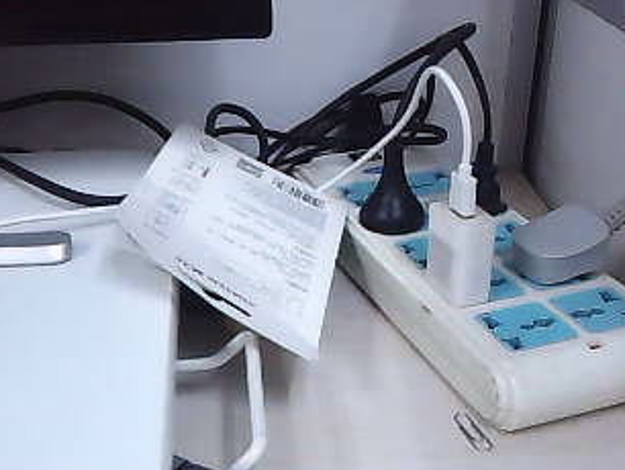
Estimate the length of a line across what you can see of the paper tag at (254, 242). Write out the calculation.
True span ~ 10.3 cm
Endpoints: (143, 176), (329, 287)
Span in pixels = sqrt((329 - 143)**2 + (287 - 176)**2) = 217 px
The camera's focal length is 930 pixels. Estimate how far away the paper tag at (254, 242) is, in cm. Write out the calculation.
Depth = focal length * true span / span in pixels = 930 * 10.3 / 217 = 44.1 cm
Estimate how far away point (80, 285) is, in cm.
40.2
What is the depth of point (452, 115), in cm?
62.3
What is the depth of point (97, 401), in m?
0.324
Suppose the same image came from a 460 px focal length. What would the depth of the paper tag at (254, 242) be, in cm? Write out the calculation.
Depth = focal length * true span / span in pixels = 460 * 10.3 / 217 = 21.8 cm
